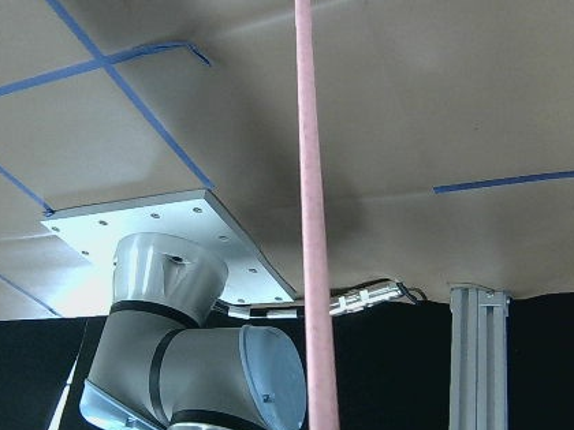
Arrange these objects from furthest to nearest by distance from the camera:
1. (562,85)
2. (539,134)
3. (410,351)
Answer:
(410,351) → (539,134) → (562,85)

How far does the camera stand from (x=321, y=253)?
0.177 metres

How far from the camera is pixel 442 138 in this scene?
0.577 m

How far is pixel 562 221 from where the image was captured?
0.650 meters

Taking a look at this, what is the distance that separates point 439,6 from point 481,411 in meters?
0.458

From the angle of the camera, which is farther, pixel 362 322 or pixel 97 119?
pixel 362 322

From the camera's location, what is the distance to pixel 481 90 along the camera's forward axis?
0.523 meters

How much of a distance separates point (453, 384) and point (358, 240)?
0.201m

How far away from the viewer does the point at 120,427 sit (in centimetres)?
68.4

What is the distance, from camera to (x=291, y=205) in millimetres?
704

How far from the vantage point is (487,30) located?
473 mm

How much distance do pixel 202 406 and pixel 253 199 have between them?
230 millimetres

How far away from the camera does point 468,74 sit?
510mm

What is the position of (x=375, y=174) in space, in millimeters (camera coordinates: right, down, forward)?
(88, -41, 635)

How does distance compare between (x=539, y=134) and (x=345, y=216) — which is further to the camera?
(x=345, y=216)

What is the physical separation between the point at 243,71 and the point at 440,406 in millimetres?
480

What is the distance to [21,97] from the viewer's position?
2.052 feet

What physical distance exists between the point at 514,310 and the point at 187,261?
42.2cm

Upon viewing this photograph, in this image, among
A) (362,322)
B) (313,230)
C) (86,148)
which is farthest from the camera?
(362,322)

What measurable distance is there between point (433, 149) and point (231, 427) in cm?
32.8

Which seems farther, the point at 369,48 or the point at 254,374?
the point at 254,374

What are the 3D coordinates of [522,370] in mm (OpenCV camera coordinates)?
(311, 205, 825)

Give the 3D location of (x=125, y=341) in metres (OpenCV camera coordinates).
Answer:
(-0.185, 0.145, 0.713)
